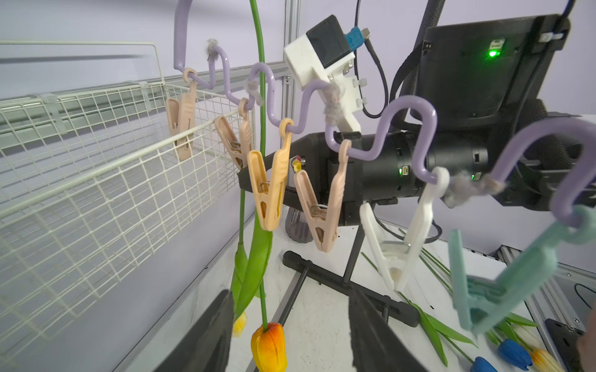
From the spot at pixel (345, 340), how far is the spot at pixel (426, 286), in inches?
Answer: Looks like 10.1in.
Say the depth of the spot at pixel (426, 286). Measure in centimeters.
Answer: The depth is 51.3cm.
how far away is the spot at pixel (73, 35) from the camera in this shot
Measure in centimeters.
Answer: 21.3cm or so.
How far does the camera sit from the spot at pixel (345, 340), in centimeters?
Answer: That's 40.9cm.
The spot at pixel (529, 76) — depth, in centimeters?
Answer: Close to 13.2cm.
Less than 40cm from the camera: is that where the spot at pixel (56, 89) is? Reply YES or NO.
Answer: YES
